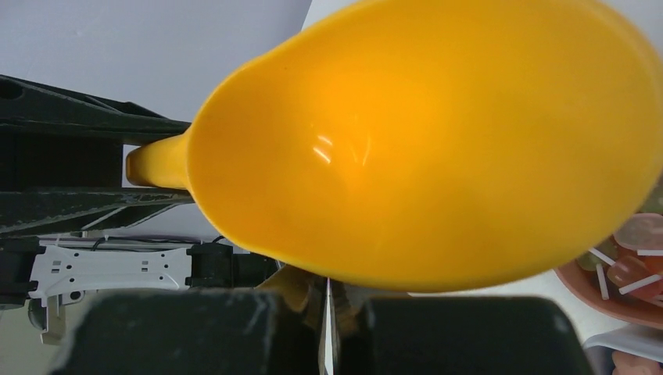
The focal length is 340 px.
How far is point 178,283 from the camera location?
528 millimetres

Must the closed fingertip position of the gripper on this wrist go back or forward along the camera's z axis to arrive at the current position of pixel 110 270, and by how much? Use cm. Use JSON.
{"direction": "forward", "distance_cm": 33.7}

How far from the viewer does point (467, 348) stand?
30 mm

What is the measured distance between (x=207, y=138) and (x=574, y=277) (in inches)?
8.10

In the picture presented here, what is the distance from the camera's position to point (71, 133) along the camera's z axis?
149 mm

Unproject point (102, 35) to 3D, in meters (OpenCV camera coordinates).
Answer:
(-0.390, -0.264, 0.569)

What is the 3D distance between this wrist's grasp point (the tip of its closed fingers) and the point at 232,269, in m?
0.492

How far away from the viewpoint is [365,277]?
0.280 feet

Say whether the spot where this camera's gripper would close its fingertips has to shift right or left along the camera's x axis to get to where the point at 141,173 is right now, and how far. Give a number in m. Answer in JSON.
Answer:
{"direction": "left", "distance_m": 0.088}

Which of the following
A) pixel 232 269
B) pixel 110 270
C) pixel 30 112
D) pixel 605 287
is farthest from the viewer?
pixel 232 269

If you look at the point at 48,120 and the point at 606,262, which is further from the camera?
the point at 606,262

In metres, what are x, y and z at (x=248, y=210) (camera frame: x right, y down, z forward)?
(-0.029, 0.007, 0.116)

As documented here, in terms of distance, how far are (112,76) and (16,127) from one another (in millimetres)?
568

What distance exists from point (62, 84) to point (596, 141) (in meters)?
0.763

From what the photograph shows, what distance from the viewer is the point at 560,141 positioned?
0.076 metres

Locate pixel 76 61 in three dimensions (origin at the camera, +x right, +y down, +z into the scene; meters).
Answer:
(-0.442, -0.224, 0.577)

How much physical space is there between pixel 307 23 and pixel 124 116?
0.544 meters

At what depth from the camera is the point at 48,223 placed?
16.2 cm

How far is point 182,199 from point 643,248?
0.232 metres

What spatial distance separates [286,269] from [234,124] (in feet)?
0.178

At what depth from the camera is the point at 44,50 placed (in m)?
0.555

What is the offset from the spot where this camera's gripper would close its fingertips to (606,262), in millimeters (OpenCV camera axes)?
(152, 22, 34)

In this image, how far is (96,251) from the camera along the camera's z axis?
1.580ft

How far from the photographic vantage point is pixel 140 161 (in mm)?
159

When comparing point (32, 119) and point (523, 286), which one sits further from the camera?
point (523, 286)

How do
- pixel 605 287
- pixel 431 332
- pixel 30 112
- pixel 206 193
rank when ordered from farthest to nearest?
1. pixel 605 287
2. pixel 30 112
3. pixel 206 193
4. pixel 431 332
